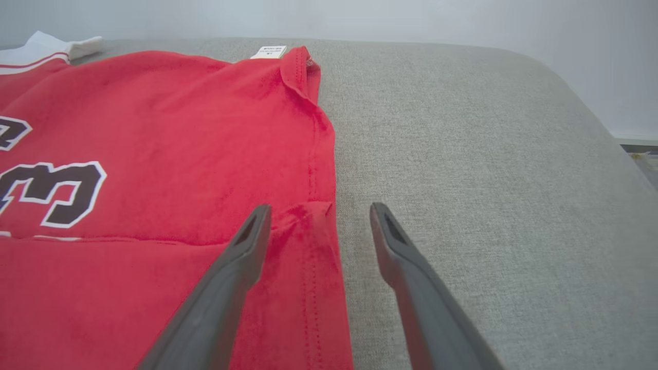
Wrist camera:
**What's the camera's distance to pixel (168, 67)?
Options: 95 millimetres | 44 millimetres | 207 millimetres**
207 millimetres

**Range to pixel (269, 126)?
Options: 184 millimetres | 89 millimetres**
184 millimetres

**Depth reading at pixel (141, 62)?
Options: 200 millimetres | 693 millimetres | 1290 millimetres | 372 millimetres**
200 millimetres

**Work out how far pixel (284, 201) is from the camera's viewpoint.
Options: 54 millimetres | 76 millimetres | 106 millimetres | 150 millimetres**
150 millimetres

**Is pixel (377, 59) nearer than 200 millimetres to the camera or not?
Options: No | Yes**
No

